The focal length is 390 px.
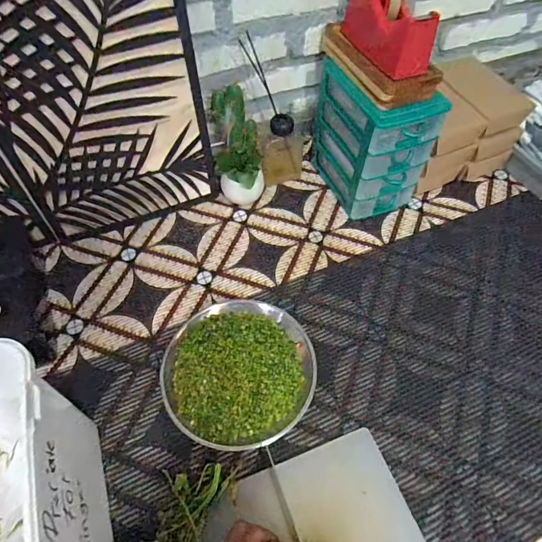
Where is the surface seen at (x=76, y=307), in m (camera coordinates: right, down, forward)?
(-0.313, 0.058, 0.631)

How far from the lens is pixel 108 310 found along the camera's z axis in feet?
2.06

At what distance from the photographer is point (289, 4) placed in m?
0.61

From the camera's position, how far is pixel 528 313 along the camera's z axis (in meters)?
0.61

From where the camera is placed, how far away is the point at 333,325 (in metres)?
0.61

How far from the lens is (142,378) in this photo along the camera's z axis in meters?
0.56

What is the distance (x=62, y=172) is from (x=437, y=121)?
0.59 m

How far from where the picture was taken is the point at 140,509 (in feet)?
1.51

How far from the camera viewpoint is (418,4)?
0.68 metres

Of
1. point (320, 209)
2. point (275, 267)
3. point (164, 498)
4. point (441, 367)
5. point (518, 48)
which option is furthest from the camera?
point (518, 48)

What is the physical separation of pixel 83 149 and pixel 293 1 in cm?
39.4

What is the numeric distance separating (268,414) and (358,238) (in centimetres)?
35.4

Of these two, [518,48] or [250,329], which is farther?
[518,48]

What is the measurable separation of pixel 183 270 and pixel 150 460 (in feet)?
0.97

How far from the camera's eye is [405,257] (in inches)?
26.42

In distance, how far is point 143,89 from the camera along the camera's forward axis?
57.4 cm

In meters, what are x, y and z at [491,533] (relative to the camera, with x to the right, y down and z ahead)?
(0.254, 0.303, 0.453)

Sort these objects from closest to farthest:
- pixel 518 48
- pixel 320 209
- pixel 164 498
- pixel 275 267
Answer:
pixel 164 498, pixel 275 267, pixel 320 209, pixel 518 48

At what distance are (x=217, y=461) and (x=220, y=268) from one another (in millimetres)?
306

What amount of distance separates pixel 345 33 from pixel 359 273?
384 millimetres

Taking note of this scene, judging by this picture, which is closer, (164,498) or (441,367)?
(164,498)

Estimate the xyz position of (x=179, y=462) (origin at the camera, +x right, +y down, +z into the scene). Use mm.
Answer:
(-114, 240, 490)
